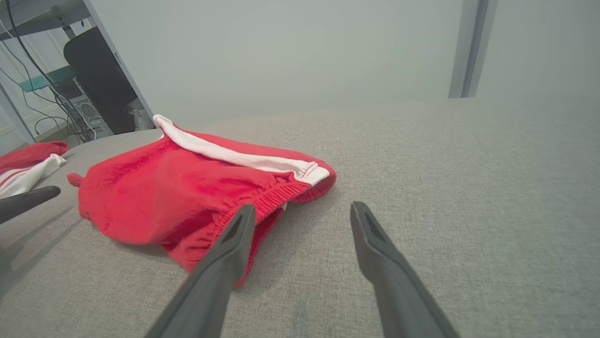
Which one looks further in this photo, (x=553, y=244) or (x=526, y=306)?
(x=553, y=244)

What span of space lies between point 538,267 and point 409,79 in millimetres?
561

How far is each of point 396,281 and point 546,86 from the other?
77.4 centimetres

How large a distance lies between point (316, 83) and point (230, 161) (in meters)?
0.499

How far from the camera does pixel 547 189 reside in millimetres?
177

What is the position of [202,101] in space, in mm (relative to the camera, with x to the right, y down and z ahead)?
(-314, -217, 758)

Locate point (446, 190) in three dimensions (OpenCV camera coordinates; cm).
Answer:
(11.9, 1.8, 19.1)

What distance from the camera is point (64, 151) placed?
0.432 meters

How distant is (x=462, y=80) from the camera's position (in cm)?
57.5

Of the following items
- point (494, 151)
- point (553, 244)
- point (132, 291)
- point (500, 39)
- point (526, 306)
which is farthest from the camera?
point (500, 39)

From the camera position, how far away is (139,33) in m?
0.651

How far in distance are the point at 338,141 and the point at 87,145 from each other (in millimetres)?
552

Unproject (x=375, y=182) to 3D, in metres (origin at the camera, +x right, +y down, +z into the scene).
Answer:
(0.067, 0.012, 0.213)

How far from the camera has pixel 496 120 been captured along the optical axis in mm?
272

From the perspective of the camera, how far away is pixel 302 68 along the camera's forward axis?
0.633m

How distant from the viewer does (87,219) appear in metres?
0.240

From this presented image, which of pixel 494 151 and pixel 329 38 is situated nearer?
pixel 494 151

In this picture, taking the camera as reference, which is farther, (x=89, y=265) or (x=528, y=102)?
(x=528, y=102)

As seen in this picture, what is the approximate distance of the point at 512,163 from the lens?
20.6 centimetres

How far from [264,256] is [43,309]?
0.184 m

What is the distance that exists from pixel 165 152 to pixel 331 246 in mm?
225

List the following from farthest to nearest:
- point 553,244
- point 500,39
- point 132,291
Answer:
point 500,39 → point 132,291 → point 553,244

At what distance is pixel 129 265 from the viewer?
7.41 inches
